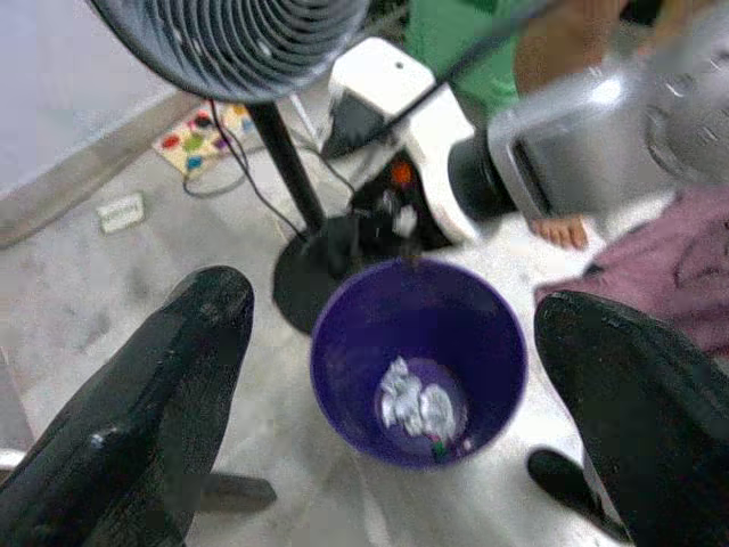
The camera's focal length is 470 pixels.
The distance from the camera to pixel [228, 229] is 1.030 m.
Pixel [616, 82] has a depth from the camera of 0.176 m.
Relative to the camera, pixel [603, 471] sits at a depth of 0.080 m.
